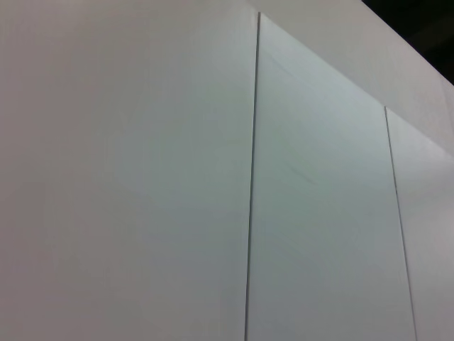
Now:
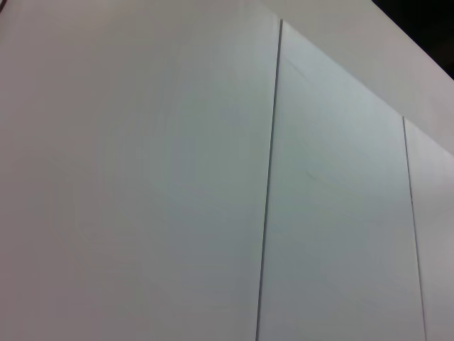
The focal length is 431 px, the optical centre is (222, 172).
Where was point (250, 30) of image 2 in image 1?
[227, 24]
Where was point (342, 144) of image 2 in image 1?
[326, 137]
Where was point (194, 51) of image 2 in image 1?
[170, 47]
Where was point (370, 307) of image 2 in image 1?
[359, 301]
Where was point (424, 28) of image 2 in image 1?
[403, 16]
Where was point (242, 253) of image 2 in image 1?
[227, 253]
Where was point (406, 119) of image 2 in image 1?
[388, 109]
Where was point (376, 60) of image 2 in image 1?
[356, 50]
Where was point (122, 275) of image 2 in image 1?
[102, 283]
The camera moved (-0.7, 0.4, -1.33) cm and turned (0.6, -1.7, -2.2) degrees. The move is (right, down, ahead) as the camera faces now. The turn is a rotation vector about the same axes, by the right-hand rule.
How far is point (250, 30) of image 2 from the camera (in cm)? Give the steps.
In image 1: (227, 24)
Lens distortion: small
Without the rotation = (227, 24) rotated by (-0.6, 1.7, 2.2) degrees = (245, 29)
Shift in x = 245 - 250 = -5 px, too small to triangulate
Estimated depth ≈ 71.9 cm
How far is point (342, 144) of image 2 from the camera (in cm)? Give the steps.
In image 1: (326, 137)
Lens distortion: small
Without the rotation = (326, 137) rotated by (-0.6, 1.7, 2.2) degrees = (341, 146)
Shift in y = 146 - 144 = 2 px, too small to triangulate
Estimated depth ≈ 78.1 cm
